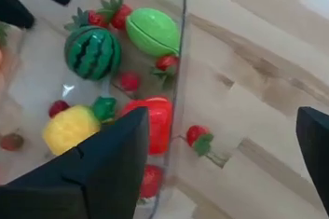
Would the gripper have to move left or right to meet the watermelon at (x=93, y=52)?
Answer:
Left
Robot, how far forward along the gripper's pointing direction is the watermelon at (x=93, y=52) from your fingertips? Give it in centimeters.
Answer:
Approx. 21.3 centimeters
